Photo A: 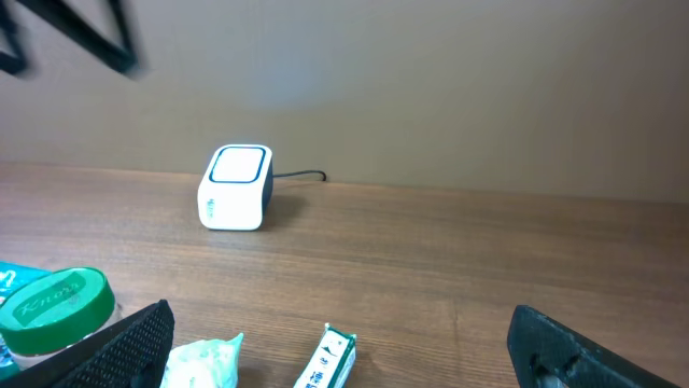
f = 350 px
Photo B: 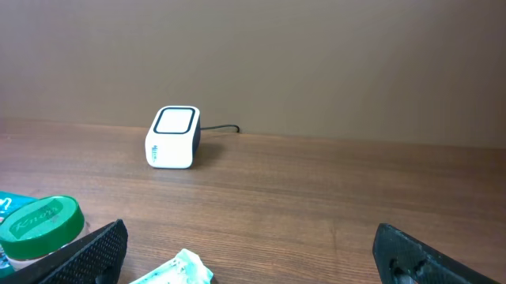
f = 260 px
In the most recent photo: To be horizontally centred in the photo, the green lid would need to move right.
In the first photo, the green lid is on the left.
